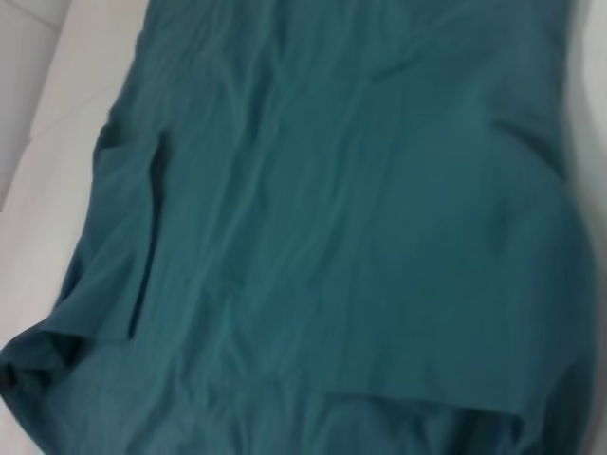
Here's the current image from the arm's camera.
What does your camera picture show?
It shows a loosely spread, wrinkled piece of teal fabric, possibly a garment, on a pale surface.
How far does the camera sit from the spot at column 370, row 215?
0.299 m
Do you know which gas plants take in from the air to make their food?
Carbon dioxide
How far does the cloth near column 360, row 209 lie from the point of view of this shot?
0.306 m
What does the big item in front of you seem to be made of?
It seems to be made of soft, thin fabric.
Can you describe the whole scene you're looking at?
A large piece of teal fabric, possibly a garment, is spread out over a pale surface and fills most of my view. It has soft creases, and parts of it are folded over at the left and near the bottom. Pale surfaces show at the upper left and along the right edge, and the image is a bit blurry.
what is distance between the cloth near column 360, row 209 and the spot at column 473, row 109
0.076 m
